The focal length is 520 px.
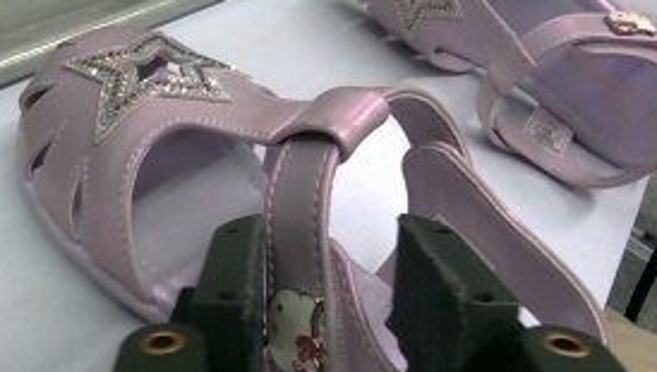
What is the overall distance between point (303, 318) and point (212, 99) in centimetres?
6.2

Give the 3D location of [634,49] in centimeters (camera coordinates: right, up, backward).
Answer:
(11.0, 4.9, -20.1)

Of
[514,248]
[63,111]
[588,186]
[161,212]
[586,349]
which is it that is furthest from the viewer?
[588,186]

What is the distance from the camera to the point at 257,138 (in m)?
0.100

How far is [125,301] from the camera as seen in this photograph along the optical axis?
0.132 m

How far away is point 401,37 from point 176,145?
141 mm

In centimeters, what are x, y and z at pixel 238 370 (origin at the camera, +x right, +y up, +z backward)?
(-1.2, -2.5, -6.8)

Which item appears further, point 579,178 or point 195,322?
point 579,178

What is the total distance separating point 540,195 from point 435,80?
77mm

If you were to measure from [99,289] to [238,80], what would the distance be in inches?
2.76

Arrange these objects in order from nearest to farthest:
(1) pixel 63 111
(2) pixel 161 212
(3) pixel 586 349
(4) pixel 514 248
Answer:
(3) pixel 586 349 < (4) pixel 514 248 < (1) pixel 63 111 < (2) pixel 161 212

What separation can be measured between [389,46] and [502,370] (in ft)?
0.737

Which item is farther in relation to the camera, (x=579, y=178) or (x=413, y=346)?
(x=579, y=178)

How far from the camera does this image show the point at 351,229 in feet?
0.602

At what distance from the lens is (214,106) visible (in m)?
0.124

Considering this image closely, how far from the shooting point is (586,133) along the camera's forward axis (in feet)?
0.820

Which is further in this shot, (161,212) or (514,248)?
(161,212)

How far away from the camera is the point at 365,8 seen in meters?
0.295

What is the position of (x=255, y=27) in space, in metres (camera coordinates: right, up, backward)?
(-0.035, 0.075, -0.252)

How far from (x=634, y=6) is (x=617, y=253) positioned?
25.8 centimetres

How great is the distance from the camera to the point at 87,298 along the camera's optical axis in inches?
5.43

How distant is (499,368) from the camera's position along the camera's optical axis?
71 millimetres

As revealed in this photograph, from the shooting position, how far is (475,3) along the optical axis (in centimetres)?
22.3
